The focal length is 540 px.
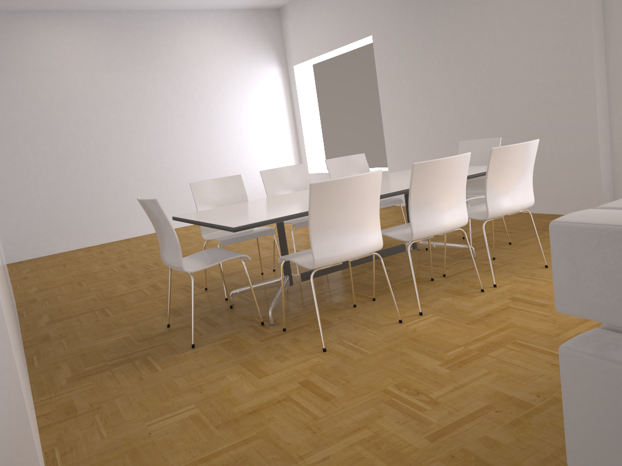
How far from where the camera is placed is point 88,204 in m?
8.25

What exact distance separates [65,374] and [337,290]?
191 centimetres

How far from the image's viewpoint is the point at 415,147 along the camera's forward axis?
7311 millimetres

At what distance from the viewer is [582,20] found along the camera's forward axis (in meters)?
5.02

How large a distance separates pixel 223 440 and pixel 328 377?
64 cm

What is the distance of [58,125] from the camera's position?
26.1ft

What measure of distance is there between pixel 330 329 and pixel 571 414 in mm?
1880

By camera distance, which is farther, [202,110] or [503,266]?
[202,110]

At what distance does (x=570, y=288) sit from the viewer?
141 cm

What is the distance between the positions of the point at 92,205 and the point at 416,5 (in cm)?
551

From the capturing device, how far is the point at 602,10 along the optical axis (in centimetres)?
501

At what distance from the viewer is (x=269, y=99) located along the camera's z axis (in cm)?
967

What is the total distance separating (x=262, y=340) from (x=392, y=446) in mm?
1399

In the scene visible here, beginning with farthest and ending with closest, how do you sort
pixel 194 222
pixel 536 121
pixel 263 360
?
pixel 536 121
pixel 194 222
pixel 263 360

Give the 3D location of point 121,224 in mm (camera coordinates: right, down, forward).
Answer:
(-2989, 39, 8506)

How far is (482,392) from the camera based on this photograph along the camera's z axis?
2273 mm

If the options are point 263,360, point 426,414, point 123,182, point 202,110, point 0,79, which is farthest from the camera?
point 202,110

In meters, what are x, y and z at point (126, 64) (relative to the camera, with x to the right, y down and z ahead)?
(-2.88, -2.45, 8.40)

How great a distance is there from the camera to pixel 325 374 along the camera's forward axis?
2.66 m

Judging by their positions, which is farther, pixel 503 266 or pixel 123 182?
pixel 123 182

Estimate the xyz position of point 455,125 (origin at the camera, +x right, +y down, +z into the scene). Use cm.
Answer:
(177, -118, 662)

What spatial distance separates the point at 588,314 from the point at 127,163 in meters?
8.06

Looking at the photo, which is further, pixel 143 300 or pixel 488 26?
pixel 488 26
